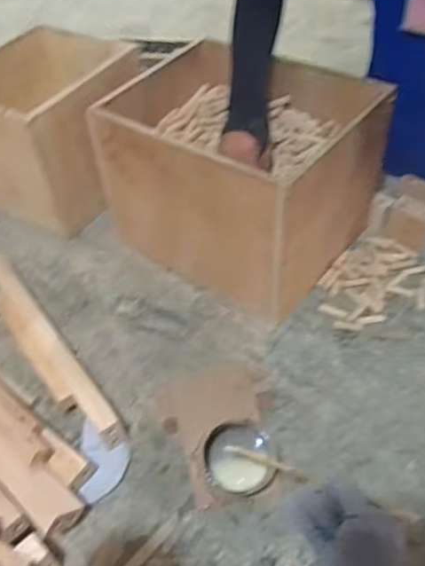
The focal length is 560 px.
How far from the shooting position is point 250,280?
76.4 cm

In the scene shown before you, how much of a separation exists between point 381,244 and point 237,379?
1.199 ft

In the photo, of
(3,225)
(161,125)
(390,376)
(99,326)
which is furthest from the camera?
(3,225)

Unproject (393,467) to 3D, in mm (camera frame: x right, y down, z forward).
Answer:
(209, 214, 636)

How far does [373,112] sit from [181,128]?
0.975ft

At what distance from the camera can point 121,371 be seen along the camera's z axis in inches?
29.45

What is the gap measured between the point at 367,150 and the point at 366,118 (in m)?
0.057

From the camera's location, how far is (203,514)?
61.1 centimetres

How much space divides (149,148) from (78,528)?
47.3 centimetres

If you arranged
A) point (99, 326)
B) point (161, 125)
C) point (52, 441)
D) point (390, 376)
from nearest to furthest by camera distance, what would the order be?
point (52, 441) < point (390, 376) < point (99, 326) < point (161, 125)

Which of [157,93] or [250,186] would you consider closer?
[250,186]

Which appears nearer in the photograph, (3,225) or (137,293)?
(137,293)

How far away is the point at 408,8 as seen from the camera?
0.808 metres

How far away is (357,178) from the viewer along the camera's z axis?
0.797m

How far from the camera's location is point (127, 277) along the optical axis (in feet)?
2.922

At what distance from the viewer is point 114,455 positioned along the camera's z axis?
2.168ft

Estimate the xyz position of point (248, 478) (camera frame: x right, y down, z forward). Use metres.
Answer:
(0.040, 0.215, 0.596)

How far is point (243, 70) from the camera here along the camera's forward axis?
827 millimetres

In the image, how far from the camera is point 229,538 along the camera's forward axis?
0.592 m

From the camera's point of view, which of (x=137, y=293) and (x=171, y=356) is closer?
(x=171, y=356)

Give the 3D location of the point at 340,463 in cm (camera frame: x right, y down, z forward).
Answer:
(15.1, 21.3, 64.6)

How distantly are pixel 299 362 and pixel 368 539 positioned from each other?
312 mm

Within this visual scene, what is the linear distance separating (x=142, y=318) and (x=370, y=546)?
18.34 inches
